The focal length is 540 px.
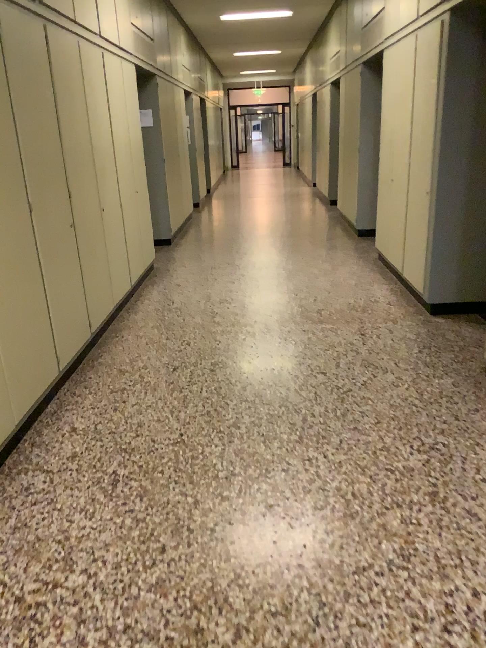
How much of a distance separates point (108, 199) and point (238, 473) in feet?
8.94

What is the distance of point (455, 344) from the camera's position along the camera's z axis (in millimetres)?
3771

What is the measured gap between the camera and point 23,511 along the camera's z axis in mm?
2295

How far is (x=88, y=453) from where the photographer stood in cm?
269

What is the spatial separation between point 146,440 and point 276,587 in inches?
45.1

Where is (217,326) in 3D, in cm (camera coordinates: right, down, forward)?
(-19, 8, 431)

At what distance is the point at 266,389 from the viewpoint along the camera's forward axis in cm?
326

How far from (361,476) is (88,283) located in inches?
92.9

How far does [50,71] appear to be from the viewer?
3.21 meters

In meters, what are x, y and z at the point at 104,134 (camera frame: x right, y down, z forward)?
(-1.09, -1.45, 4.24)

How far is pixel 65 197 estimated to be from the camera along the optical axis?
3406mm

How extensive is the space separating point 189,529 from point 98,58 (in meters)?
3.64

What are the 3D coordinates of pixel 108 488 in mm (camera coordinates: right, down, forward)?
(-600, 774, 2416)

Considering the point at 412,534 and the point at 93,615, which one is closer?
the point at 93,615

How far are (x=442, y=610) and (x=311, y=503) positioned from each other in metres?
0.66

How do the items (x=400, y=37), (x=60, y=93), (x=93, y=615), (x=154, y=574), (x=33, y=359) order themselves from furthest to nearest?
(x=400, y=37) > (x=60, y=93) > (x=33, y=359) > (x=154, y=574) > (x=93, y=615)

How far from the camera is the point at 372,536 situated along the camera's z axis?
2.06 meters

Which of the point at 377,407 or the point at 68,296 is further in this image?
the point at 68,296

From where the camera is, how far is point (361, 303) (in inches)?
185

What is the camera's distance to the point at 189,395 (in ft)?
10.6

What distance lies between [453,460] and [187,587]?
53.0 inches

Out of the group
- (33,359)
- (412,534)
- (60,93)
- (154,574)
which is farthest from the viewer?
(60,93)
